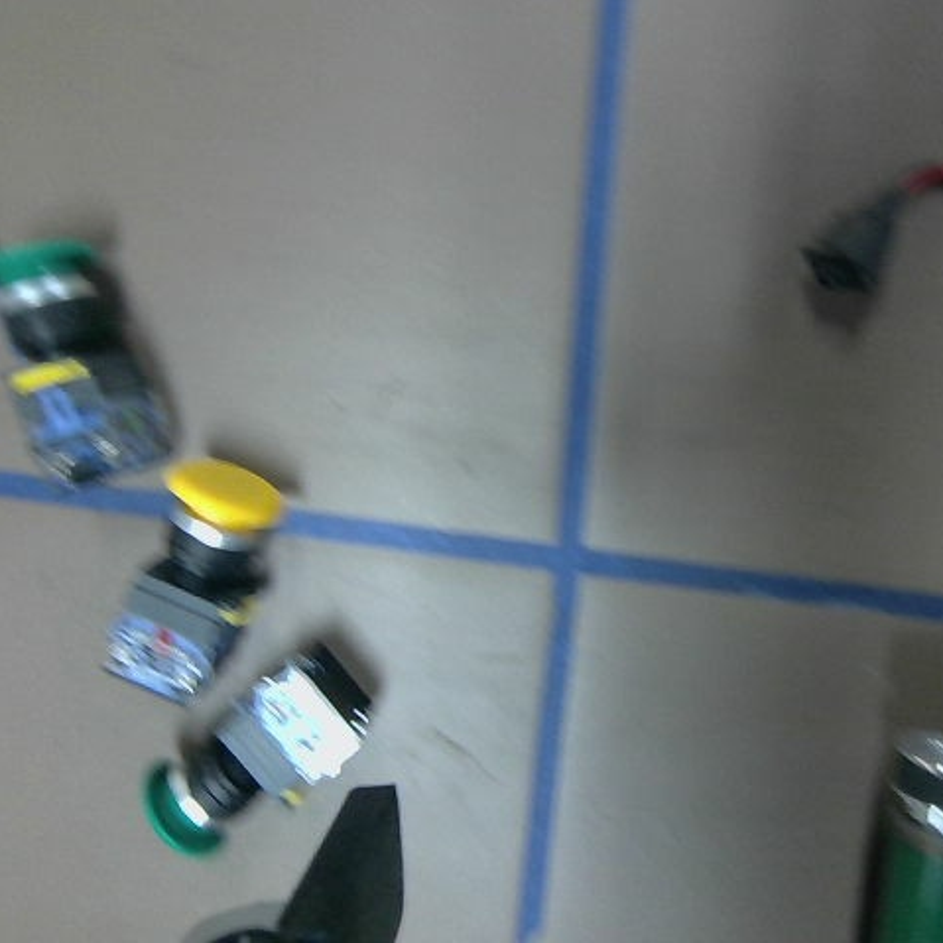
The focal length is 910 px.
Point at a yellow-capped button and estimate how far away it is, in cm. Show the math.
Location: (221, 491)
Edge pixels: (169, 467), (278, 522)
Apparent span = √((278 - 169)² + (522 - 467)²) = 122 px
Physical span ≈ 4.0 cm
Depth = focal length · physical span / apparent span = 910 · 4.0 / 122 = 29.8 cm
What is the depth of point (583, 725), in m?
0.35
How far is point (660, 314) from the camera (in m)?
0.32
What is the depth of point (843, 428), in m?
0.33
